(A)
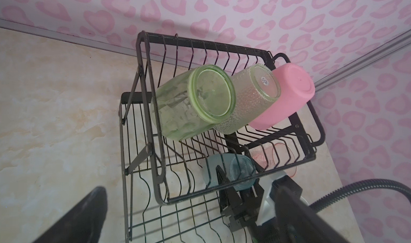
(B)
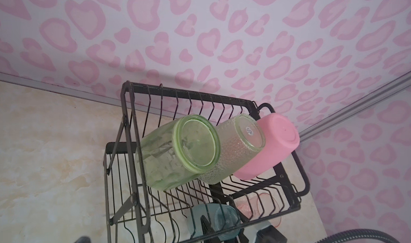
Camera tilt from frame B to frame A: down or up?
Down.

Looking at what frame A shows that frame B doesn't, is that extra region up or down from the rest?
Down.

